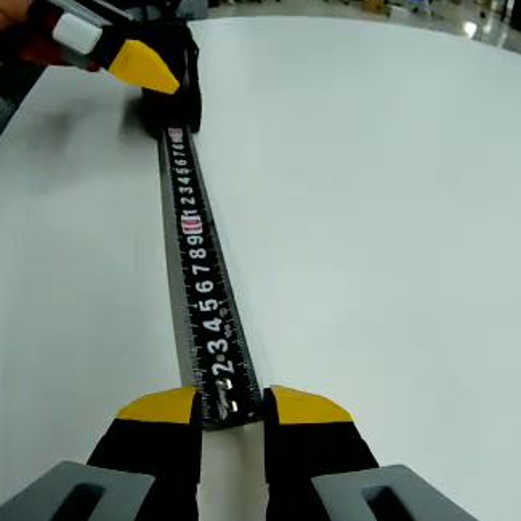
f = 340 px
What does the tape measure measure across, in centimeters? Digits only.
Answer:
2.8
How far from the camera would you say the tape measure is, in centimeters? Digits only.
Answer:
14.5
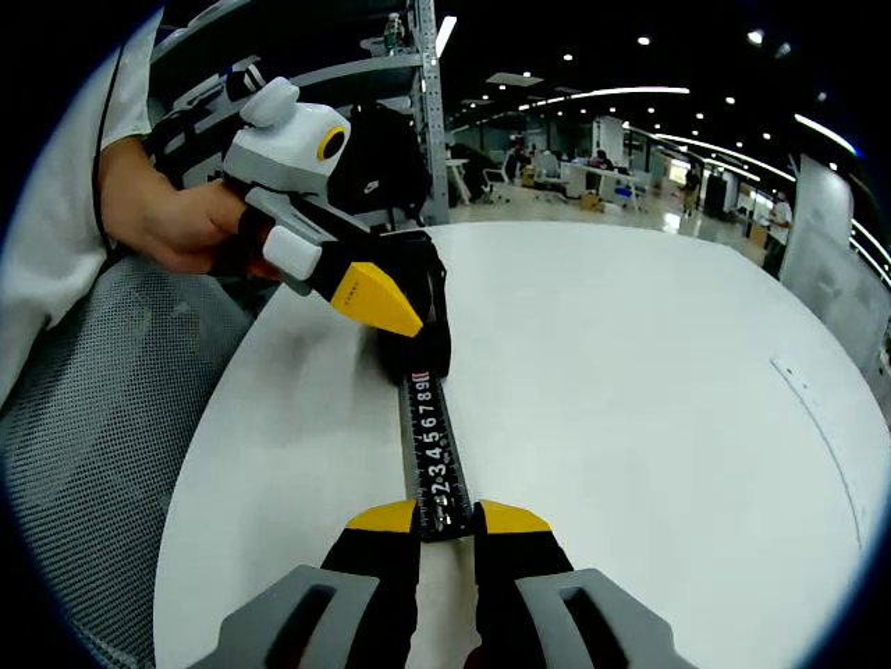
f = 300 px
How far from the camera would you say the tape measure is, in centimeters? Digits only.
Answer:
11.9
